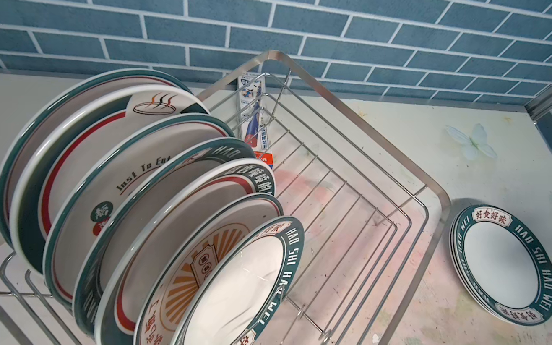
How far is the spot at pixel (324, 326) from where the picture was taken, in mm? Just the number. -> 353
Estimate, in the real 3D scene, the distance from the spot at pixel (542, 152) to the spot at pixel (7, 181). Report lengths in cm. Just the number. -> 89.5
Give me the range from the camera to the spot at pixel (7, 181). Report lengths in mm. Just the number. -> 188
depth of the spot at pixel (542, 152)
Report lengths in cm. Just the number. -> 64.7
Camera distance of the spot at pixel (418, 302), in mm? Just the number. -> 402
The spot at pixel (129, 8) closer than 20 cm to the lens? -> No.
